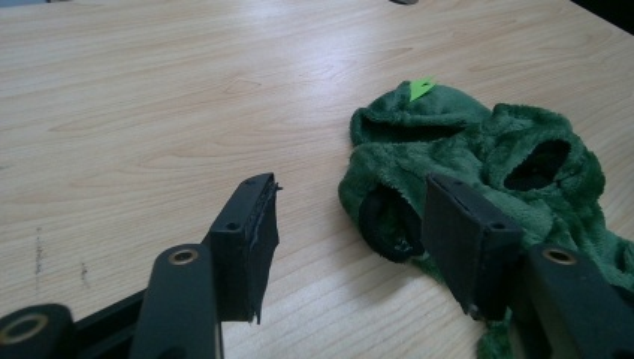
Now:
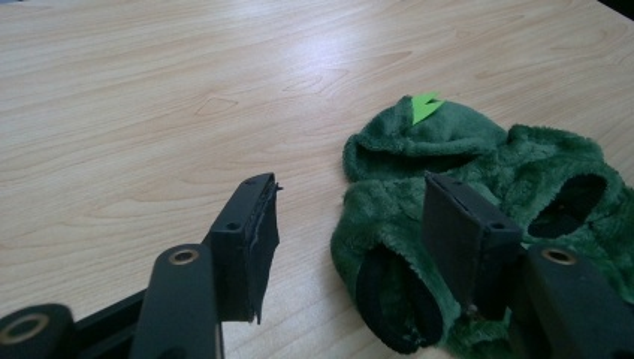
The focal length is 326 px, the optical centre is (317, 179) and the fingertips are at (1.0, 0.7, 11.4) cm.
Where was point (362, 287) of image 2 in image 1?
[363, 214]
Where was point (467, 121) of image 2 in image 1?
[456, 100]
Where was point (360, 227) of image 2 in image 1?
[363, 175]
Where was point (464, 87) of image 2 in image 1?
[458, 78]
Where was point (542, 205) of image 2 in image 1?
[515, 163]
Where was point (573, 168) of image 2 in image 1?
[543, 135]
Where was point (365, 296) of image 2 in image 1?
[366, 219]
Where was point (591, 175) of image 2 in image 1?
[558, 141]
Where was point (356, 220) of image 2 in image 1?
[360, 172]
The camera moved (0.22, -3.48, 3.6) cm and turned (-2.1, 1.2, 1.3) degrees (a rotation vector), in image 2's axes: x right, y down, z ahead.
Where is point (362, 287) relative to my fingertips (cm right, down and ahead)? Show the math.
In image 1: (363, 214)
Lens distortion: small
Without the rotation = (363, 214) rotated by (2.1, -1.2, -1.3) degrees = (357, 201)
Shift in y = 201 − 287 = -86 px
Pixels from centre = 201 − 179 = 22 px
Depth = (focal length × move down − pixels from centre × move ahead) / shift = (326 × (-3.48) − 22 × 3.6) / (-86) = (-1134.48 − 79.2) / (-86) = -1213.68 / (-86) = 14.1 cm
Right of the camera = (x − centre x) × depth / focal length = (362 − 317) × 14.1 / 326 = 1.9 cm
Down from the camera = (y − centre y) × depth / focal length = (287 − 179) × 14.1 / 326 = 4.7 cm
Offset = (right, down, depth) − fingertips = (1.9, 4.7, 14.1) − (1.0, 0.7, 11.4) = (0.9, 4.0, 2.7) cm
Between the fingers? no
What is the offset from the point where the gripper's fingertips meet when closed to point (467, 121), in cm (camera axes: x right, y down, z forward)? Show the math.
In image 1: (456, 100)
Lens distortion: small
Without the rotation = (456, 100) rotated by (2.1, -1.2, -1.3) degrees = (447, 85)
Shift in y = 85 − 121 = -36 px
Pixels from centre = 85 − 179 = -94 px
Depth = (focal length × move down − pixels from centre × move ahead) / shift = (326 × (-3.48) − (-94) × 3.6) / (-36) = (-1134.48 − (-338.4)) / (-36) = -796.08 / (-36) = 22.1 cm
Right of the camera = (x − centre x) × depth / focal length = (467 − 317) × 22.1 / 326 = 10.2 cm
Down from the camera = (y − centre y) × depth / focal length = (121 − 179) × 22.1 / 326 = -3.9 cm
Offset = (right, down, depth) − fingertips = (10.2, -3.9, 22.1) − (1.0, 0.7, 11.4) = (9.2, -4.6, 10.7) cm
Between the fingers? no
